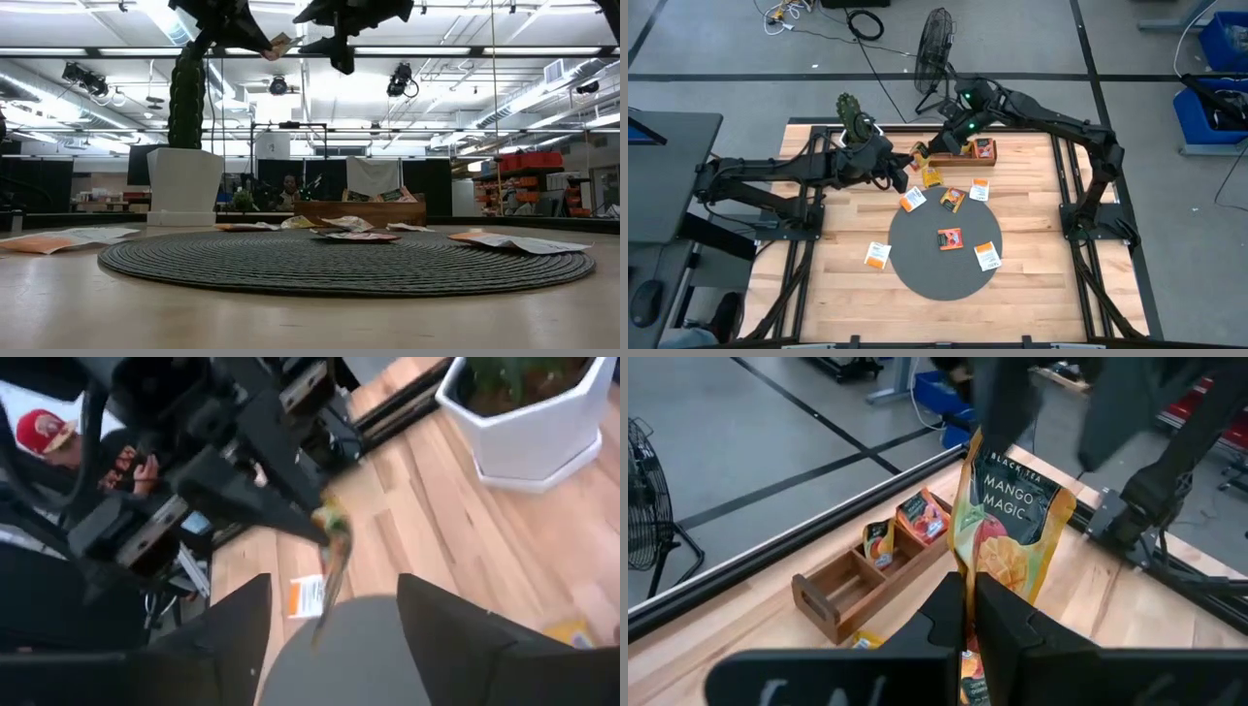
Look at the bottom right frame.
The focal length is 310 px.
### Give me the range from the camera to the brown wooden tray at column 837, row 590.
about 40 centimeters

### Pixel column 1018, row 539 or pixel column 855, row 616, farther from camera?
pixel column 855, row 616

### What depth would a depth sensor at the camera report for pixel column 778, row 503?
about 162 centimeters

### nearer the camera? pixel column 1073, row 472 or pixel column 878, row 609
pixel column 878, row 609

